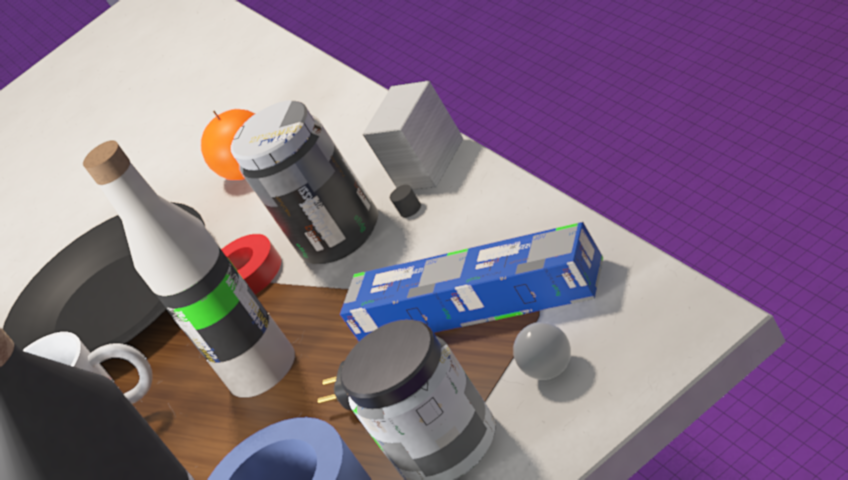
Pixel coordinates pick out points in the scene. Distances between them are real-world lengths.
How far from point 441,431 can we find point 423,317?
0.553 feet

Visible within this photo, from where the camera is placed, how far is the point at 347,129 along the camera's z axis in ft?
5.324

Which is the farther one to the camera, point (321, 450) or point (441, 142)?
point (441, 142)

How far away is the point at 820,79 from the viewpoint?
103.60 inches

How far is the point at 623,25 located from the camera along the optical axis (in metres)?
3.010

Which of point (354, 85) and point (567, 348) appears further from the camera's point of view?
point (354, 85)

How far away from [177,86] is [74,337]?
51.7 centimetres

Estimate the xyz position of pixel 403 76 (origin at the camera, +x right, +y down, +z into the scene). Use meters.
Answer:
(-0.038, -0.300, 3.244)

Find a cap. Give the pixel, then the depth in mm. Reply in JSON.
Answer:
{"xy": [405, 201], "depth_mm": 1455}

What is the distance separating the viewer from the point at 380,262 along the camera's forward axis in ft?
4.709

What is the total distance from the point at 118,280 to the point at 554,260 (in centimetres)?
50.9

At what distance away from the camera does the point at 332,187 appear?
4.689ft

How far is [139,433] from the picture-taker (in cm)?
102.9

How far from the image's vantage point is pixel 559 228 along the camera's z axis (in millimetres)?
1284

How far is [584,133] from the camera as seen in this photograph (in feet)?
9.263

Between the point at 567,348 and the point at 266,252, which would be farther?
the point at 266,252

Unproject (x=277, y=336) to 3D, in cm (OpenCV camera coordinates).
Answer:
(-11.4, 7.5, 137.6)

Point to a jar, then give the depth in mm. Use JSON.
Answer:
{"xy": [417, 402], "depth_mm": 1150}

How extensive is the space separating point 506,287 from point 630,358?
4.69 inches
